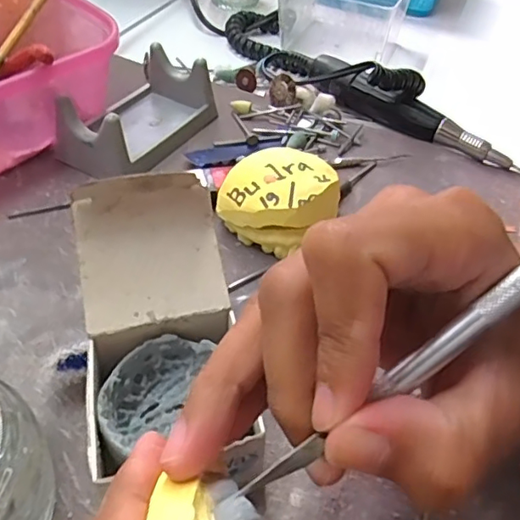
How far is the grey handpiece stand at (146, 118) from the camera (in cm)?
34.7
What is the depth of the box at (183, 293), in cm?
20.8
